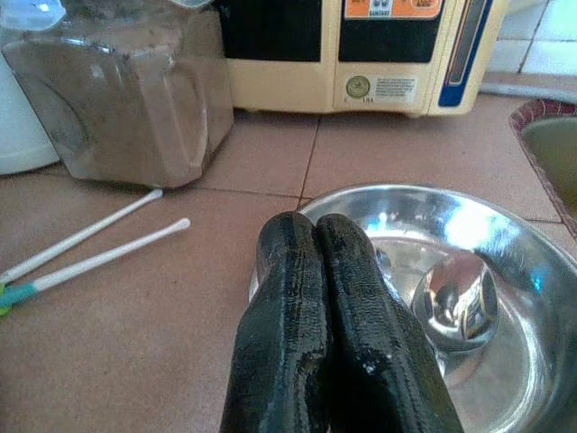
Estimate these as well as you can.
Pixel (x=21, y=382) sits 17.6 cm from the camera.
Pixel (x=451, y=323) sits 17.7 cm from the camera.
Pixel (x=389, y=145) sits 32.2 cm from the camera.
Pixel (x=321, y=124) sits 34.8 cm from the camera.
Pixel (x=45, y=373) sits 18.0 cm from the camera.
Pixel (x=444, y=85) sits 29.9 cm from the camera.
